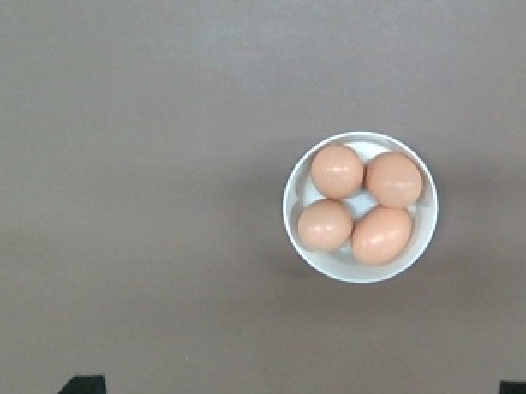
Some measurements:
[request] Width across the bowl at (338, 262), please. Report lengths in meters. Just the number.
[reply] 0.122
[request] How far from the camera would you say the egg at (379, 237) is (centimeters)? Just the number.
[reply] 51.1
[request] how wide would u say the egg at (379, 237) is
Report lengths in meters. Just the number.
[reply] 0.045
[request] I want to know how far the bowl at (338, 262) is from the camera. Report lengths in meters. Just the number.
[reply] 0.527
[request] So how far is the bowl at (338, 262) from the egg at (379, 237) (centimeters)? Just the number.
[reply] 4.2
